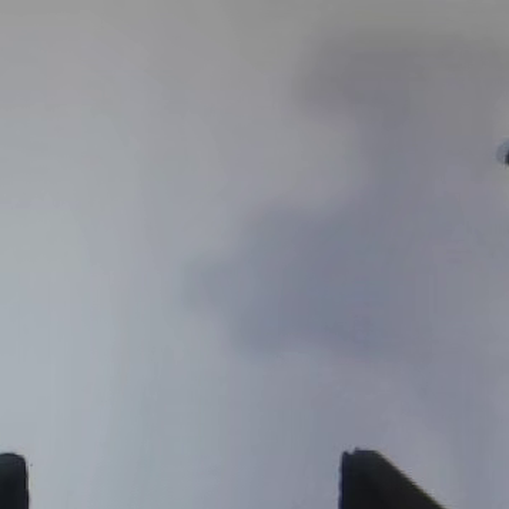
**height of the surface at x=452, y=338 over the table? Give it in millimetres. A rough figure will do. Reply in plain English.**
It's 0mm up.

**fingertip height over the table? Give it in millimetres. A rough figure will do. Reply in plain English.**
The tips are 187mm up.

